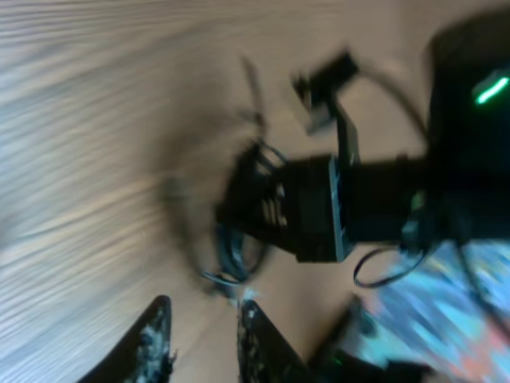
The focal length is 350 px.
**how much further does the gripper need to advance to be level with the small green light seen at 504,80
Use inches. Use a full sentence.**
Along where the gripper points, the separation between its tips and the small green light seen at 504,80 is 3.0in.

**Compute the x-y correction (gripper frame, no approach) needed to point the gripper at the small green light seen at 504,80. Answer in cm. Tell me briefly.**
It's 12.1cm right and 5.2cm up.

